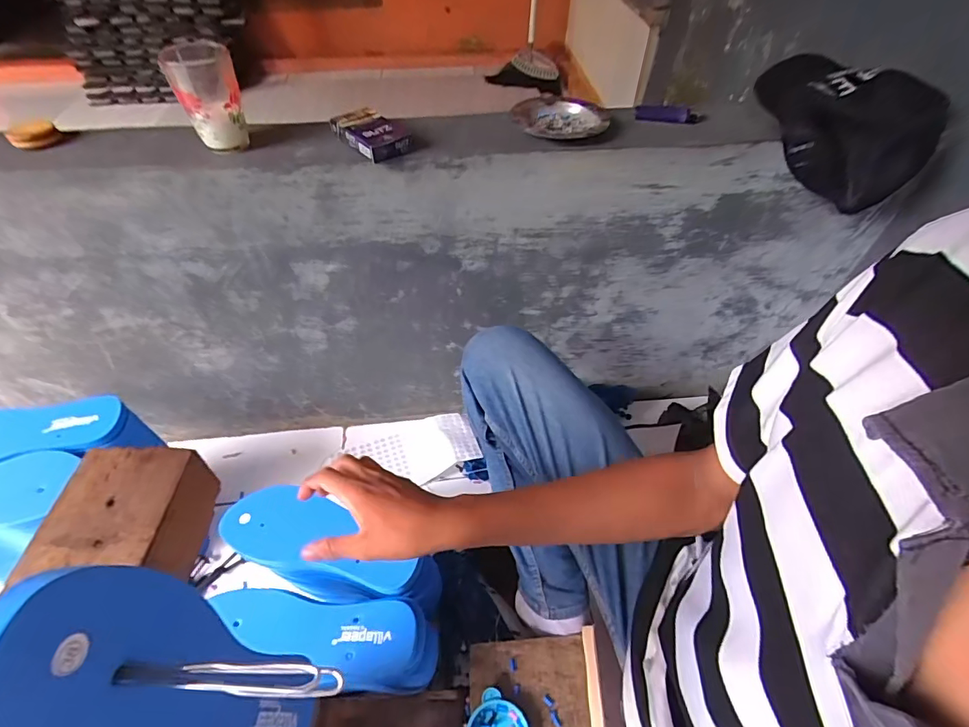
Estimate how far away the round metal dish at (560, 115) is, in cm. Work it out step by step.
Opposite edges: (511, 111), (609, 126)
Real size: about 12.4 cm
Size in the image = sqrt((609 - 511)^2 + (126 - 111)^2) = 99 px
Focal length: about 460 px
Depth = focal length * real size / size in the image = 460 * 12.4 / 99 = 57.6 cm
